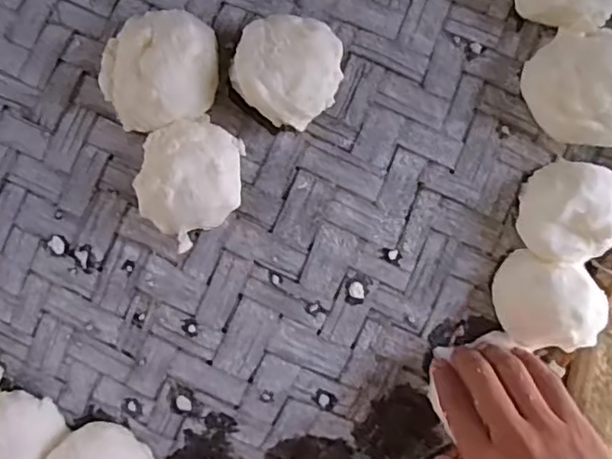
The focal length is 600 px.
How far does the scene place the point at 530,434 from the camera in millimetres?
417

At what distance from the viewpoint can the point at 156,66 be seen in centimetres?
41.0

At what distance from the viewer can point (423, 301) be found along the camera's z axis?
19.29 inches

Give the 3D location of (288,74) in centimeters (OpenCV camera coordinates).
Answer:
(-1.4, -11.2, 41.4)

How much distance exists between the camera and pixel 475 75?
479 mm

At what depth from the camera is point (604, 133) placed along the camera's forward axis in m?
0.453

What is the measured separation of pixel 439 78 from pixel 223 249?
21.7cm

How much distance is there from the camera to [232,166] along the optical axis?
1.439ft

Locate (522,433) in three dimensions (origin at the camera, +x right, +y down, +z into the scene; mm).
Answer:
(131, 122, 417)

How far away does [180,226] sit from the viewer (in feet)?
1.414

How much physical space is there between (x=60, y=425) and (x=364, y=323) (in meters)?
0.254

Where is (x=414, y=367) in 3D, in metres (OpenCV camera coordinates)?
(0.081, 0.102, 0.502)

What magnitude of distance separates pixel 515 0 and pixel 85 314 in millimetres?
423

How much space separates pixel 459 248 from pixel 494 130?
0.317ft

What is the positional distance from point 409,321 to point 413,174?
114mm

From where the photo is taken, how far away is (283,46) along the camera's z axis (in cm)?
41.8

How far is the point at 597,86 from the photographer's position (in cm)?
44.2

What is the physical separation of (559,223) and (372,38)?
0.194 m
